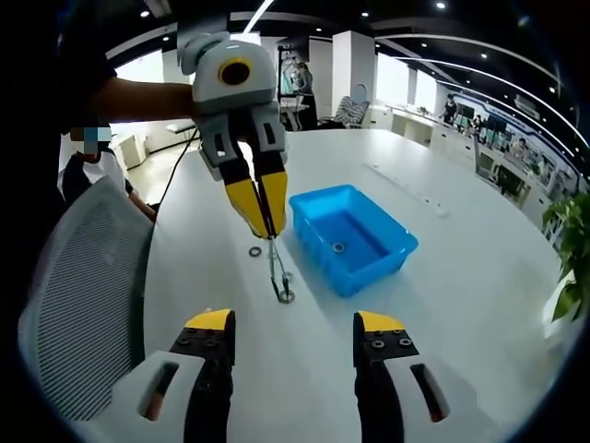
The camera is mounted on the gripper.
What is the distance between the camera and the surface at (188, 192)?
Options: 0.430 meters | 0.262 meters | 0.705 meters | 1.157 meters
0.430 meters
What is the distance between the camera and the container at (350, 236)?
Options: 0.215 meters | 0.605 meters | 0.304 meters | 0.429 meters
0.304 meters
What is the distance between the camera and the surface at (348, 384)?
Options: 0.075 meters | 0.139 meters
0.139 meters
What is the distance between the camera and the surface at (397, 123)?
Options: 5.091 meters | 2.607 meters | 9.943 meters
2.607 meters
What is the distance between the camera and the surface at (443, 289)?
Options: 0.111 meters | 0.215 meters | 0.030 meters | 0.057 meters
0.215 meters
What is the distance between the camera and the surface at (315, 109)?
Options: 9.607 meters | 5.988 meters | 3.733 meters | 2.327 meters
2.327 meters
